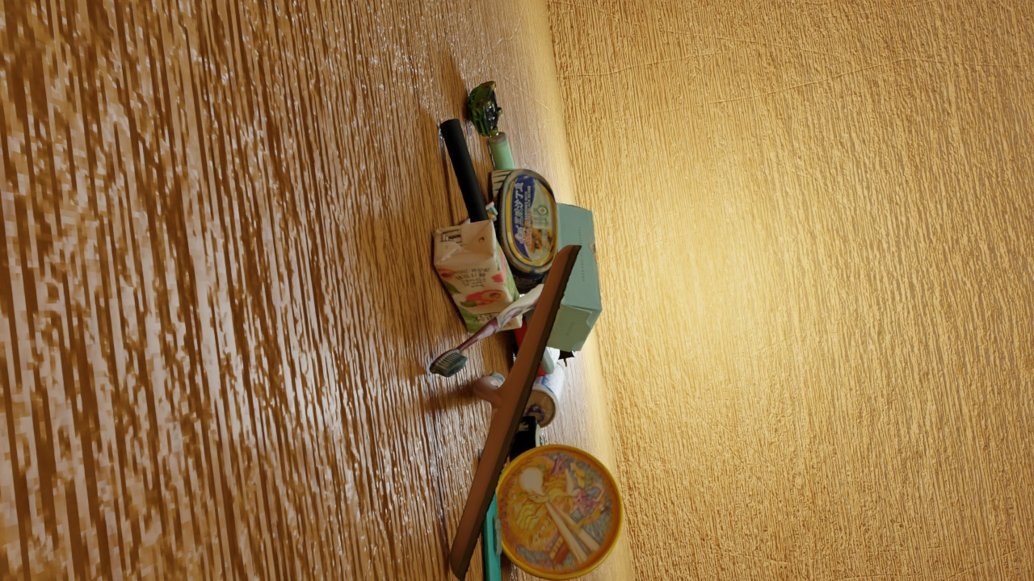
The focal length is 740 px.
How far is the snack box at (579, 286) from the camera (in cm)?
86.7
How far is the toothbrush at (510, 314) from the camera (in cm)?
61.8
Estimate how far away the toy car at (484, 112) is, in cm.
87.0
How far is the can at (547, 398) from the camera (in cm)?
91.6
